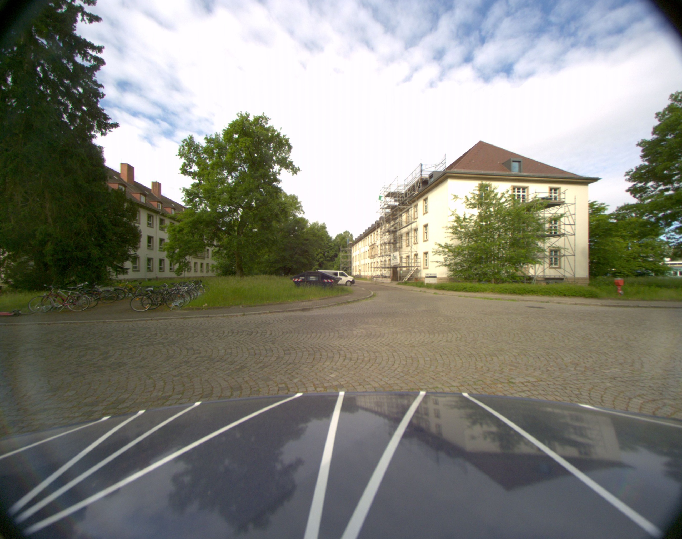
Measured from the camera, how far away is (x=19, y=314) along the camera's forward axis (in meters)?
8.99

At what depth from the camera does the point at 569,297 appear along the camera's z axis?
1457 centimetres

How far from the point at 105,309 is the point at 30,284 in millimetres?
8868

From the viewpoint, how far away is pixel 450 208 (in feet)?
73.5

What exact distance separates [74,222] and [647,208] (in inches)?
1529

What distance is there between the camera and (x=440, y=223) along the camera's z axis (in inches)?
1066

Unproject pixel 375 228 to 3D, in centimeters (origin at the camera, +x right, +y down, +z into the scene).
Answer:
(763, -997, 5530)

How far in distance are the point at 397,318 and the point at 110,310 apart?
12.8 meters

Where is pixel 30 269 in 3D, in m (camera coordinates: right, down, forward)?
(-19.92, -0.14, 15.29)

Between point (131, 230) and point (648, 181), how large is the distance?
152ft

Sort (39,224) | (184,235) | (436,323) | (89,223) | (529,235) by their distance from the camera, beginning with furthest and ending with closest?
(184,235), (529,235), (89,223), (39,224), (436,323)

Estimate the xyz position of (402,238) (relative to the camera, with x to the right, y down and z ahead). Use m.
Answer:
(9.75, -5.39, 38.64)

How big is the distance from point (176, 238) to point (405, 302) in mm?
29425

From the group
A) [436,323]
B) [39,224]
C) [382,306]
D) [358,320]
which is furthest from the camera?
[39,224]

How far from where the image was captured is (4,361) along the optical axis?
4.62m

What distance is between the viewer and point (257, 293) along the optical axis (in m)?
13.4

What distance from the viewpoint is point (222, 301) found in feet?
37.5

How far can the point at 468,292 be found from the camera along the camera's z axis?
18466mm

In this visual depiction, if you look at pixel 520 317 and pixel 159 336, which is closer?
pixel 159 336

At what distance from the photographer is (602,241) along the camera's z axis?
35074 mm

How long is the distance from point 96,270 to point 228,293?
1065cm

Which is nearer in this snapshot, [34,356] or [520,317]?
[34,356]
